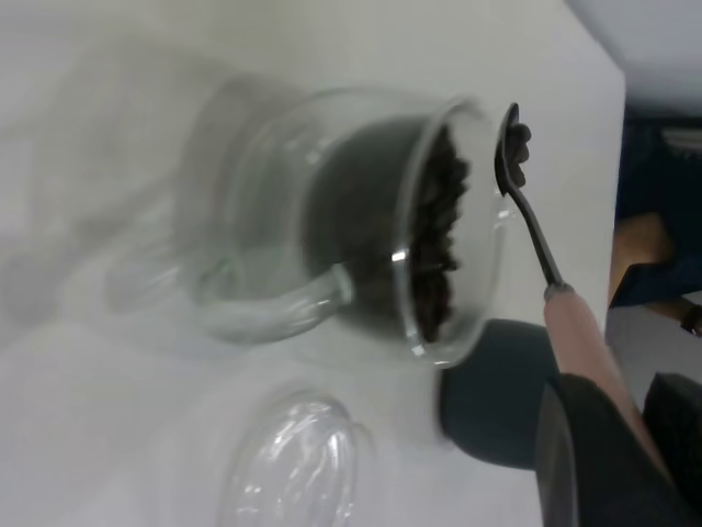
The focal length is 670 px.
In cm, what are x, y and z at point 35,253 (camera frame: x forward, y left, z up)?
(18.7, 8.9, 0.5)

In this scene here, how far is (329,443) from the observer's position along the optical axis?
1.066ft

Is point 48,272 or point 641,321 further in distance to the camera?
point 641,321

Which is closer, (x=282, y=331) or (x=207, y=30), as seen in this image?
(x=207, y=30)

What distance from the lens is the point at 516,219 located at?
551mm

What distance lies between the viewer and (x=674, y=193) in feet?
4.026

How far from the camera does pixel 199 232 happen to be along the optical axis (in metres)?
0.240

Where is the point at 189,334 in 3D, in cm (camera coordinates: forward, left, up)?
(24.0, 6.0, -2.2)

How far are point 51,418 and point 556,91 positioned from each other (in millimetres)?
551

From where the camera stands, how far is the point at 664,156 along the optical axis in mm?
1214

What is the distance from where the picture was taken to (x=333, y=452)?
32.9 centimetres

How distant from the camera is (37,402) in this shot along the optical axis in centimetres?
19.2

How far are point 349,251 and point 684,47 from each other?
0.738 m

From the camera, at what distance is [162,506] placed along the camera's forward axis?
0.775ft

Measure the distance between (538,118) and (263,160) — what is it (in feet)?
1.256

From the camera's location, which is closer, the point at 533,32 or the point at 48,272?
the point at 48,272
